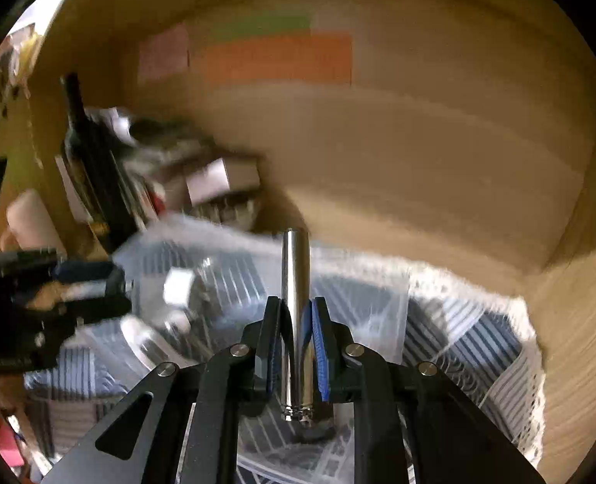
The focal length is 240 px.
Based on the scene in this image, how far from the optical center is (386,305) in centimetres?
22.2

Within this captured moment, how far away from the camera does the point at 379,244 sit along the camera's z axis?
306mm

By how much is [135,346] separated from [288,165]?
0.890 feet

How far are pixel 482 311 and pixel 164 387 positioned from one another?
0.28m

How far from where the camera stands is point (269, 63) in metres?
0.22

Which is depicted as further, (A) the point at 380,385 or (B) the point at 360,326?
(B) the point at 360,326

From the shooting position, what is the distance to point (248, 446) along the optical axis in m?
0.13

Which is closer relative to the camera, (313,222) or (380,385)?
(380,385)

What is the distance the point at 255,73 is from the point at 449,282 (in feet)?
1.10

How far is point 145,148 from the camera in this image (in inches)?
9.87

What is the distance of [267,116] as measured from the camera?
0.27 meters

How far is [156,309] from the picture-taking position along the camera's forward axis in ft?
0.72

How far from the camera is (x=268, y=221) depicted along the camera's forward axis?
35.9 centimetres

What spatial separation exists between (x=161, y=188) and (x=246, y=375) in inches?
10.84

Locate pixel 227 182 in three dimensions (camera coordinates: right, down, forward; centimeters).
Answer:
(-8.1, -6.9, 26.0)

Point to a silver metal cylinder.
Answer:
(295,285)

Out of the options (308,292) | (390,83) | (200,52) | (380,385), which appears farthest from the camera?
(200,52)

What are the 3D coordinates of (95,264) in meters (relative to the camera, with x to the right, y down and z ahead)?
(-0.152, 0.016, 0.131)
